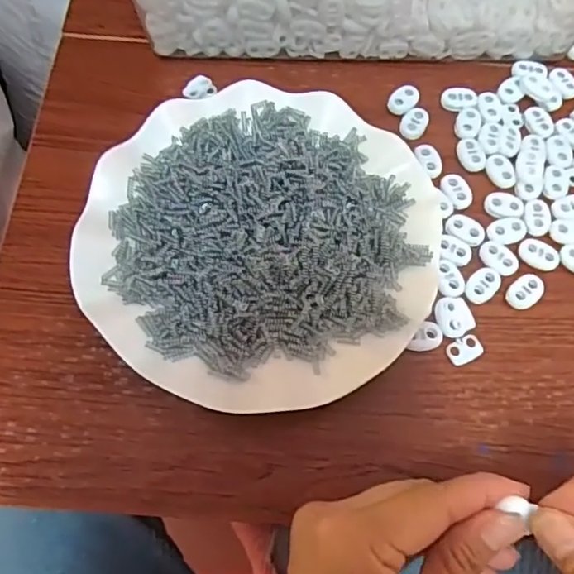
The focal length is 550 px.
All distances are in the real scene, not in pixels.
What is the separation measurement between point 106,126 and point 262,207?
0.392 ft

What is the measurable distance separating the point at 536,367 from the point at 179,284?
0.635 feet

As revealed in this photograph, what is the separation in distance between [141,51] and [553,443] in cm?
34.0

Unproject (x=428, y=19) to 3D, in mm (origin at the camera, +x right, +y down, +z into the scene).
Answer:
(86, -163, 334)

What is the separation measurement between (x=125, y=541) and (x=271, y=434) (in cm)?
18.1

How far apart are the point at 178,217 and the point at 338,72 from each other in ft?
0.51

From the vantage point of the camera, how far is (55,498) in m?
0.26

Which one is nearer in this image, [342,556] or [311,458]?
[342,556]

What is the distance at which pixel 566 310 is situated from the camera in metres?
0.30

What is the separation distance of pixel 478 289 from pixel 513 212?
0.181 ft

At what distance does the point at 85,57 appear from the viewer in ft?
1.18

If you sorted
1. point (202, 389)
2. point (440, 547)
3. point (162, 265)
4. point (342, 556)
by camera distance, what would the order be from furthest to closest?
point (162, 265), point (202, 389), point (440, 547), point (342, 556)

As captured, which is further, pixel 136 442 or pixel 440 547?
pixel 136 442

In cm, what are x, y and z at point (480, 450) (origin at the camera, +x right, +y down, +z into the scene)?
(9.7, 8.2, 27.6)

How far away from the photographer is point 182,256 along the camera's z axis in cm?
28.9

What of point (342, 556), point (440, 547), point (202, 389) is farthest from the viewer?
point (202, 389)

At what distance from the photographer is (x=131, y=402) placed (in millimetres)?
281

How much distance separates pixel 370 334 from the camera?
274 millimetres

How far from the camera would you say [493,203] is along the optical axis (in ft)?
1.05

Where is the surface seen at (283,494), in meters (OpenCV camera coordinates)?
(-0.002, 0.099, 0.261)

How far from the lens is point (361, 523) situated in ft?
0.63

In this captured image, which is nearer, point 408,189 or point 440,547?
point 440,547

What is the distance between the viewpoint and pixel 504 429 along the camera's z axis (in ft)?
0.91
